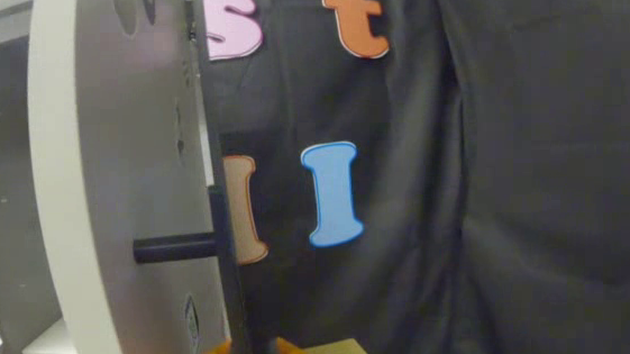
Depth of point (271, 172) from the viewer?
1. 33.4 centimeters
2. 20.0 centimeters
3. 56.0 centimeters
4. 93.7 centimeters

4

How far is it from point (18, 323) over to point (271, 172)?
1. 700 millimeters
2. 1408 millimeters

1

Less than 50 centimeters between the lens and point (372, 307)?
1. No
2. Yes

1

